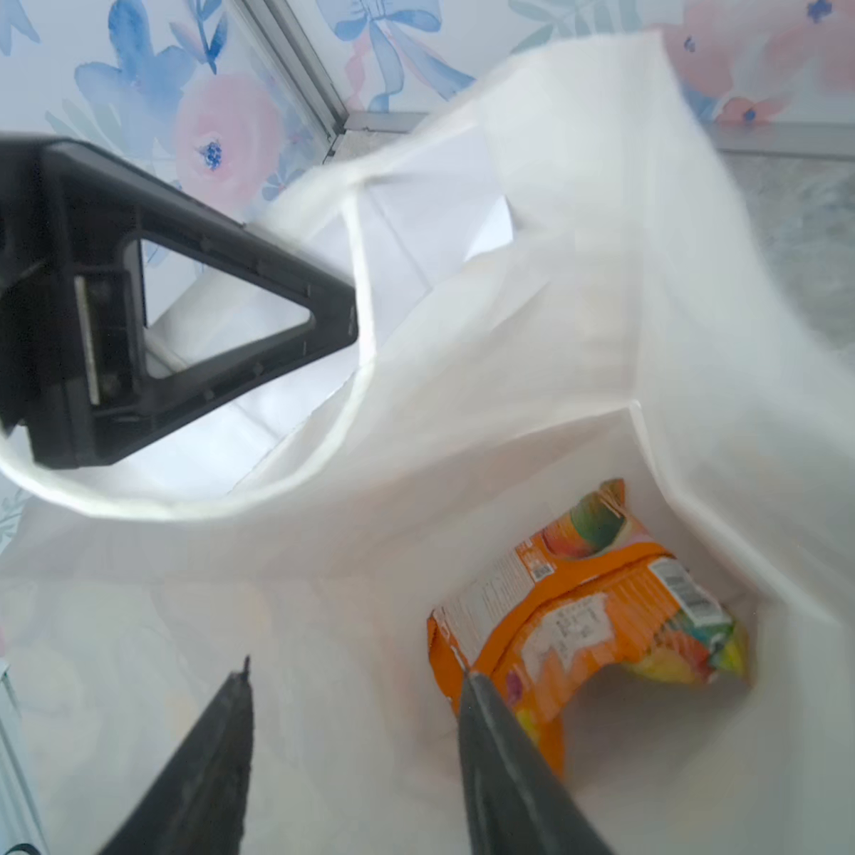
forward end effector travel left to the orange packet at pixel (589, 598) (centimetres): 9
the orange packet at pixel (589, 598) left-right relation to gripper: right
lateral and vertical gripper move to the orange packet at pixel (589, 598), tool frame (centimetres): 10 right, 7 down
